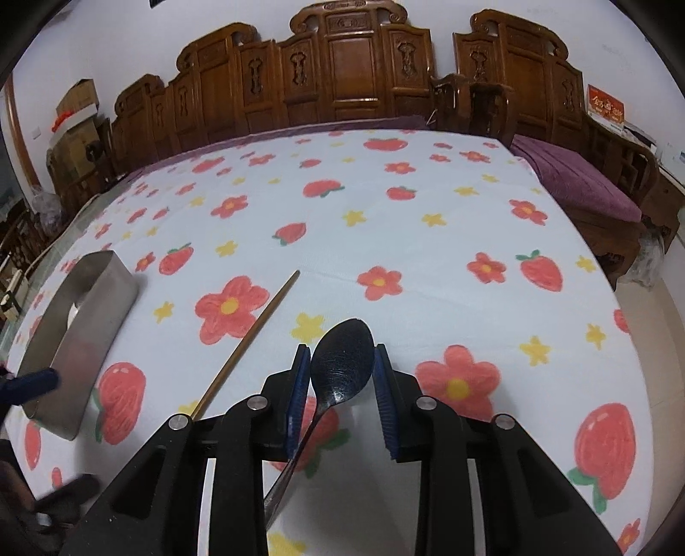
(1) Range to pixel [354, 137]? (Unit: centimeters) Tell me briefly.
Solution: Pixel [354, 137] sits 45.7 cm from the camera.
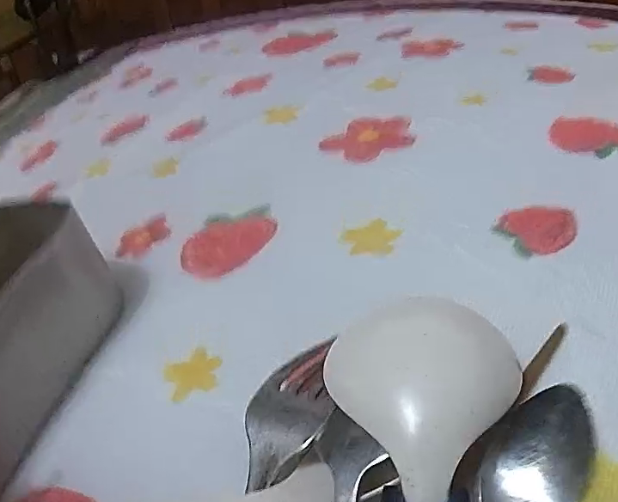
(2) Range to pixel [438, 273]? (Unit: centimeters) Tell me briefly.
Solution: Pixel [438, 273] sits 19.9 cm from the camera.
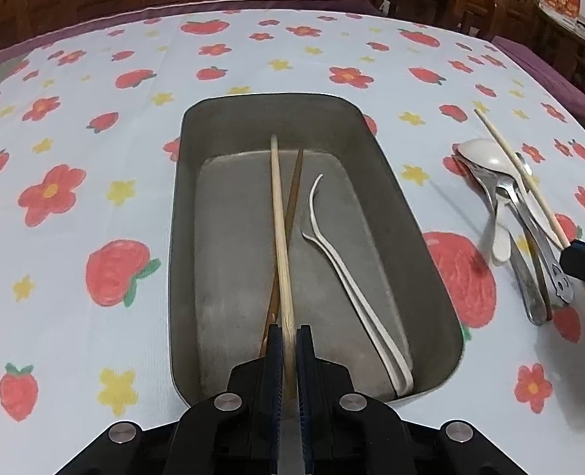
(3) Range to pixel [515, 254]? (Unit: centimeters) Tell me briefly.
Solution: Pixel [515, 254] sits 22.4 cm from the camera.
